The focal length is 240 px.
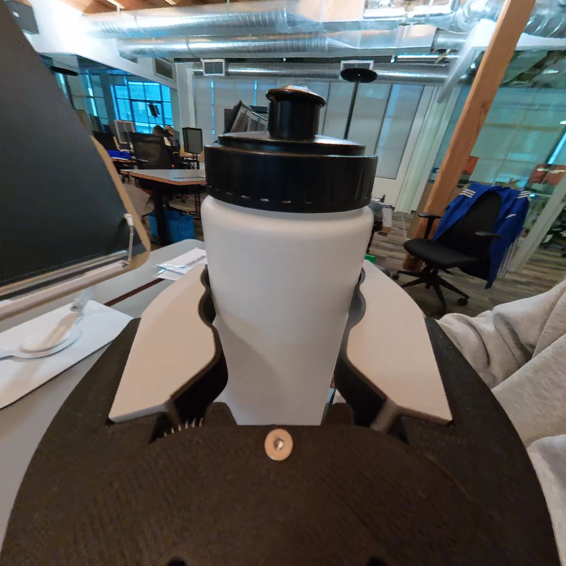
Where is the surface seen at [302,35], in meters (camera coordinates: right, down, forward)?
(0.350, -4.345, 4.174)

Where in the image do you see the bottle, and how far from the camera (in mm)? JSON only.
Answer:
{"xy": [286, 294], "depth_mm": 87}

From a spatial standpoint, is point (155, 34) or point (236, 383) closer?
point (236, 383)

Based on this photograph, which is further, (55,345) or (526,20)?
(526,20)

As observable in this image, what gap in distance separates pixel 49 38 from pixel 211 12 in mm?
3410

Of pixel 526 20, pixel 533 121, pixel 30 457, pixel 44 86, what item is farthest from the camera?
pixel 533 121

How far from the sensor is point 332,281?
0.089 meters

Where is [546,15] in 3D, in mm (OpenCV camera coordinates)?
(2650, -2692, 2389)

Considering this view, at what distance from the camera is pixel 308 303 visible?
91 mm

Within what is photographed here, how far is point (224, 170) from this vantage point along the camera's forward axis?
76 mm

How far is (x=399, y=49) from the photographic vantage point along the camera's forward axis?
12.963 feet

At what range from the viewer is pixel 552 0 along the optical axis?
2.341 meters

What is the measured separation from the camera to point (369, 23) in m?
3.449

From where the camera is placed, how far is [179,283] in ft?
0.354

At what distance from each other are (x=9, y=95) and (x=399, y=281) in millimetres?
2722

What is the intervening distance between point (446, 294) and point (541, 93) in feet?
16.256

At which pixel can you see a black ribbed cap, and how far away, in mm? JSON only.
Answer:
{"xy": [290, 176], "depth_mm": 70}

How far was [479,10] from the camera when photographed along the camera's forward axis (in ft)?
8.413

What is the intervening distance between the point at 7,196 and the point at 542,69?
21.318 feet
